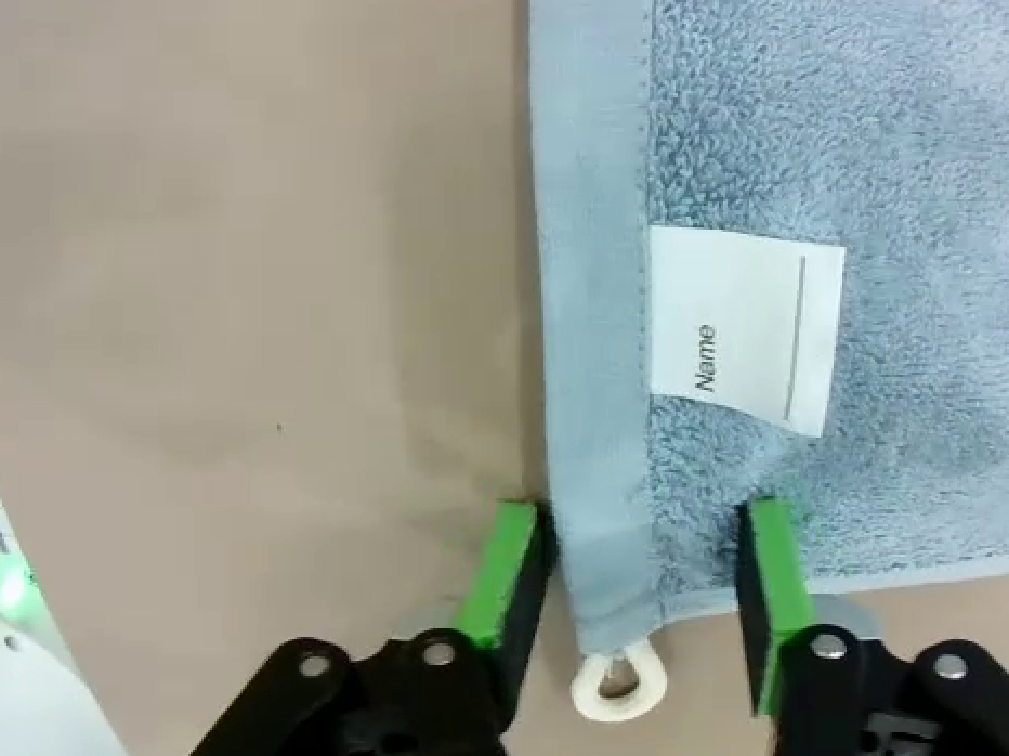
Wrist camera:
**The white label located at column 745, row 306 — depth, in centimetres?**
The white label located at column 745, row 306 is at a depth of 13.5 cm.

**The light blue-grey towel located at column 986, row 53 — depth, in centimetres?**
The light blue-grey towel located at column 986, row 53 is at a depth of 11.8 cm.

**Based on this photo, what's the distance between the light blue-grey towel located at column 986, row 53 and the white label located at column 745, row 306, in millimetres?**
The straight-line distance between the light blue-grey towel located at column 986, row 53 and the white label located at column 745, row 306 is 62 mm.

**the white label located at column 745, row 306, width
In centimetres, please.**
A grasp on the white label located at column 745, row 306 requires a jaw opening of about 3.4 cm.

